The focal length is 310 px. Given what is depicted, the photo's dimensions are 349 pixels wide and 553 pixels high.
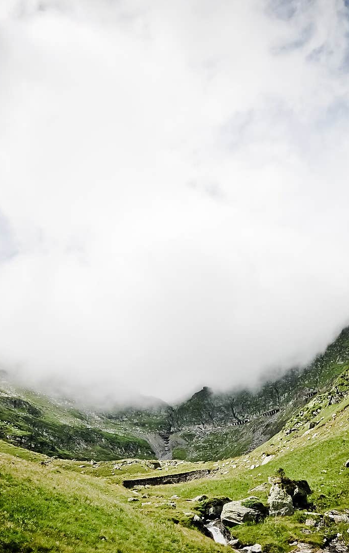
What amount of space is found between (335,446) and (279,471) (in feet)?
39.8

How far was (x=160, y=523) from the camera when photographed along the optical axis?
71.1ft

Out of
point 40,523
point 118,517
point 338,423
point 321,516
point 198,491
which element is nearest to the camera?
point 40,523

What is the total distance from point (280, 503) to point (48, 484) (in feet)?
67.2

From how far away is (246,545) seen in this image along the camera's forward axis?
878 inches

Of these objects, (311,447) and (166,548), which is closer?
(166,548)

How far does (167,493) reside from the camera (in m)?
43.3

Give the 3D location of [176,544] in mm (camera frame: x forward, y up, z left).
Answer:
(17653, -16879, -178)

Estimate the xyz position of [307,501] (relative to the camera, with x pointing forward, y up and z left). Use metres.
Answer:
(26.70, -21.76, -12.72)

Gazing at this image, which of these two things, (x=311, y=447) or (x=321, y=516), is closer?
(x=321, y=516)

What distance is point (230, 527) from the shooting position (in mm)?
26283

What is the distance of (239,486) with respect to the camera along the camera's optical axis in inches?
1479

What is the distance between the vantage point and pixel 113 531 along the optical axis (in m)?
17.1

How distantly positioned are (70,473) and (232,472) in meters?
49.2

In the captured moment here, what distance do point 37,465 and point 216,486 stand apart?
24051 mm

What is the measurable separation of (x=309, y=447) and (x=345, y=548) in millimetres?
28859

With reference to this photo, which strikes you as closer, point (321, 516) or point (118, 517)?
point (118, 517)

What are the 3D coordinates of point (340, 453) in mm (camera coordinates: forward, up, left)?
(34280, -21847, -20205)

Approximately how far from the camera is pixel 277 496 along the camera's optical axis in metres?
26.7

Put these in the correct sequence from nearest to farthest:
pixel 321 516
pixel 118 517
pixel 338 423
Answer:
1. pixel 118 517
2. pixel 321 516
3. pixel 338 423

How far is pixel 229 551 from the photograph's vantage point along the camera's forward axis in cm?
1896

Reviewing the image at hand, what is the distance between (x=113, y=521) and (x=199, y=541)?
5998 mm

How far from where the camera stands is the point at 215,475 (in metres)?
72.0
